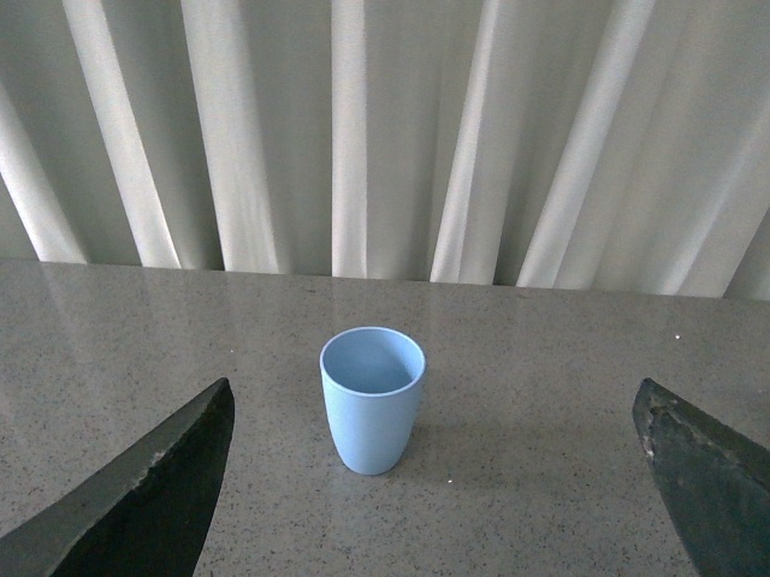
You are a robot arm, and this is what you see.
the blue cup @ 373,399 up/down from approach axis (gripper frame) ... down 15.6 centimeters
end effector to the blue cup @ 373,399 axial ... 17.1 centimeters
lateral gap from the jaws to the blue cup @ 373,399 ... left 1.6 centimeters
